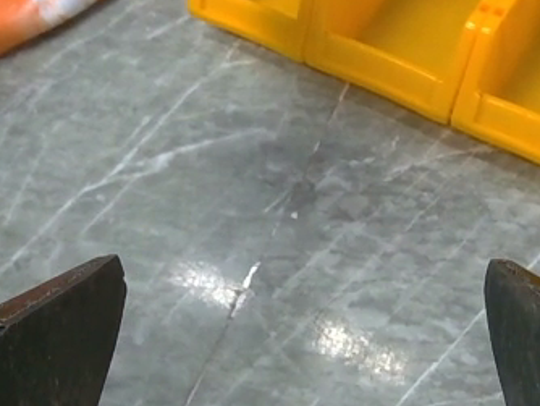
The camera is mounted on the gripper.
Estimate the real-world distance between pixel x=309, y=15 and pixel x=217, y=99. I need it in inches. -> Around 4.2 inches, point to point.
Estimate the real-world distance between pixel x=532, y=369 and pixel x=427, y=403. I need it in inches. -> Around 10.7 inches, point to point.
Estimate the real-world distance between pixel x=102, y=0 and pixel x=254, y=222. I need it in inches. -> Around 11.4 inches, point to point.
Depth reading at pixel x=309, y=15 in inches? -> I'd estimate 17.7 inches.
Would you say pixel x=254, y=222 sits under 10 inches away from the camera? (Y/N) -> N
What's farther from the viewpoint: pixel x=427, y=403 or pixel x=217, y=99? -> Farther: pixel x=217, y=99
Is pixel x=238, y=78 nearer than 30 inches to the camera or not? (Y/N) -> Y
